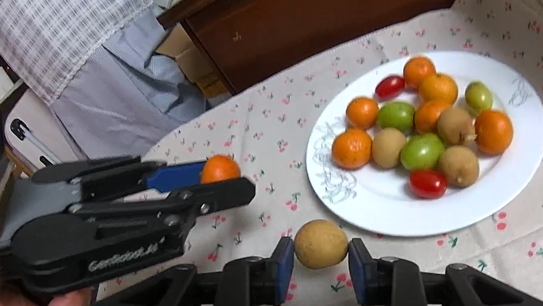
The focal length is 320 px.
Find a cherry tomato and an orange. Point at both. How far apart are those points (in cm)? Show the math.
Cherry tomato: pixel (428, 185), depth ≈ 20.0 cm
Orange: pixel (350, 152), depth ≈ 23.8 cm
Offset across the image ≈ 5.4 cm
Depth offset = 23.8 − 20.0 = 3.8 cm
Total distance = √(offset across the image² + depth offset²) = √(5.4² + 3.8²) = 6.6 cm
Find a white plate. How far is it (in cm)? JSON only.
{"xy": [371, 198], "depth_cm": 22.5}
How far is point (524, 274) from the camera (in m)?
0.148
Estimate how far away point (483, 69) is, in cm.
25.3
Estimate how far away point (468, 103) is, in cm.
22.9
